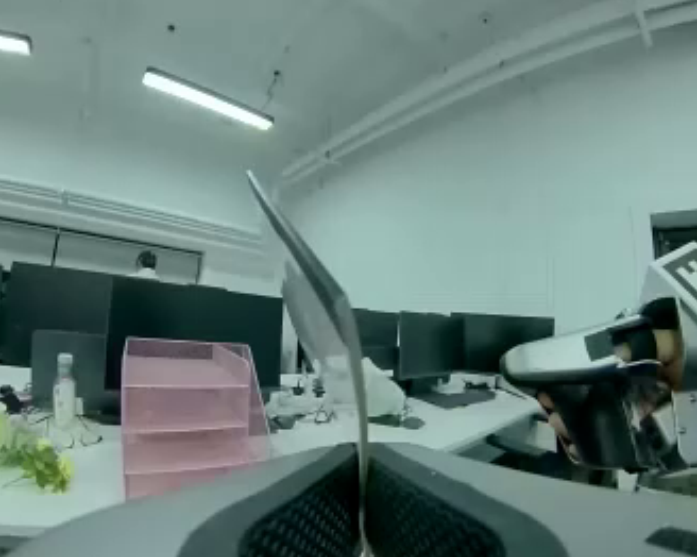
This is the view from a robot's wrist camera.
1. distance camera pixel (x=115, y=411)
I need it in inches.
Estimated at 31.9 in.
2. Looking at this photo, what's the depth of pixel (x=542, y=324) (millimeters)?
1574 mm or so.
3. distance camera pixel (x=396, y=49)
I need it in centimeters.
Looks like 240.6 cm.
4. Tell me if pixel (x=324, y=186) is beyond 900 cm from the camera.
Nope.
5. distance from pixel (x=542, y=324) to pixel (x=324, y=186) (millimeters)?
Around 2936 mm, point to point.
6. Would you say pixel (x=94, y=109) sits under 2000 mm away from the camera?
Nope.
